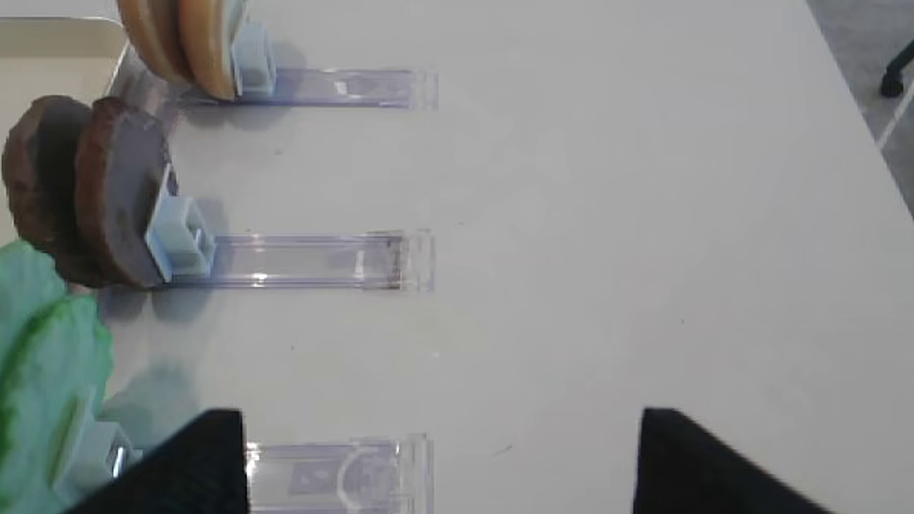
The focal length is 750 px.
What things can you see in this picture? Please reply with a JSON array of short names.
["toy lettuce leaves", "brown toy patties", "tan toy bun pieces", "clear plastic rails", "pale blue plastic holders", "beige tray", "white table", "black gripper fingers"]
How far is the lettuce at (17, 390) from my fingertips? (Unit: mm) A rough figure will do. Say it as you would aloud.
One hundred eighty-four millimetres
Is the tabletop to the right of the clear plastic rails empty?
Yes, it's empty.
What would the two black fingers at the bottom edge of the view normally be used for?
Gripping and picking up objects.
